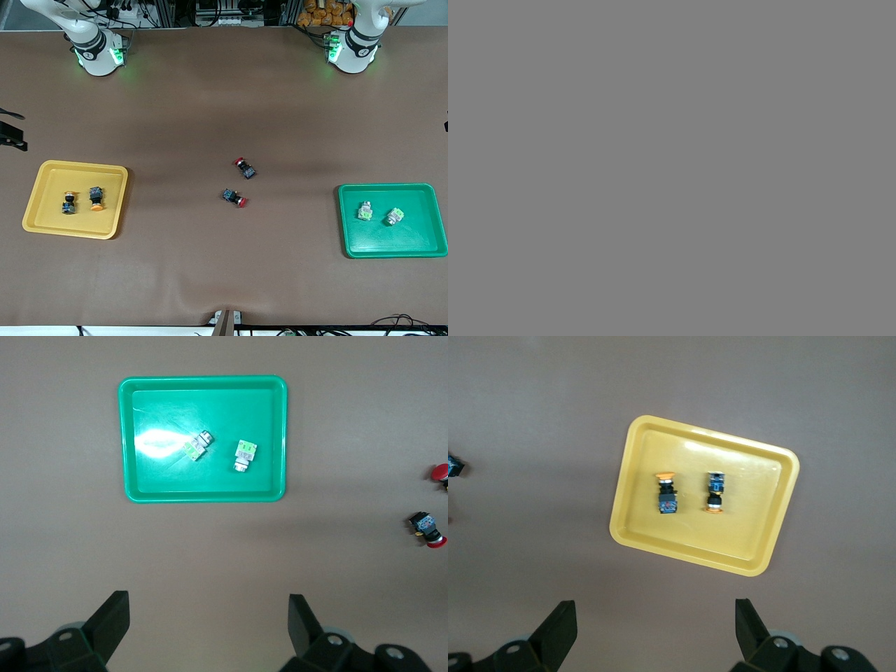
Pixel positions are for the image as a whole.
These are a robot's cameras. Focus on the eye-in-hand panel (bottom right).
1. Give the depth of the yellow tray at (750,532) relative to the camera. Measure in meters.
It's roughly 0.565 m from the lens.
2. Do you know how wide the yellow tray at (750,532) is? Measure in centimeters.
The yellow tray at (750,532): about 33.5 cm.
